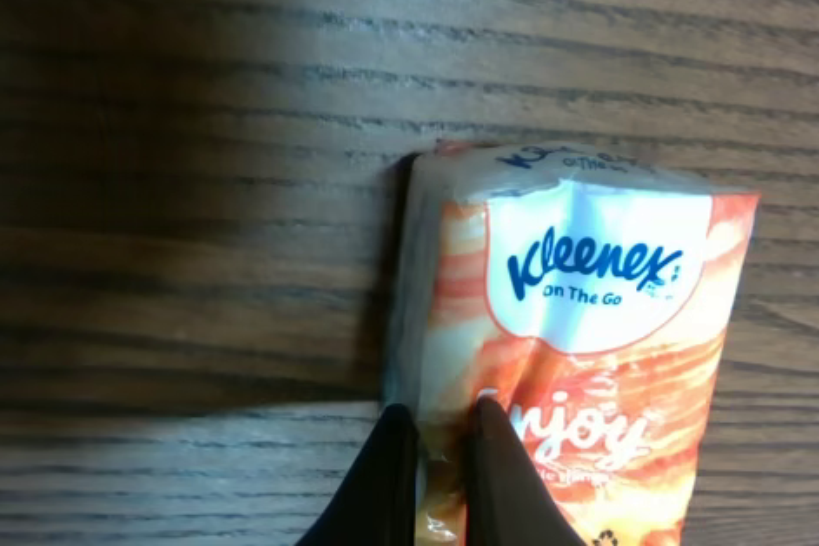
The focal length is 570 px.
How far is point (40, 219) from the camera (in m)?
0.079
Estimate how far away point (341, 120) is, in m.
0.090
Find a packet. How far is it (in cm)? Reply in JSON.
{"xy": [572, 247], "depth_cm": 8.9}
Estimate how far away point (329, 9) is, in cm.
8.5
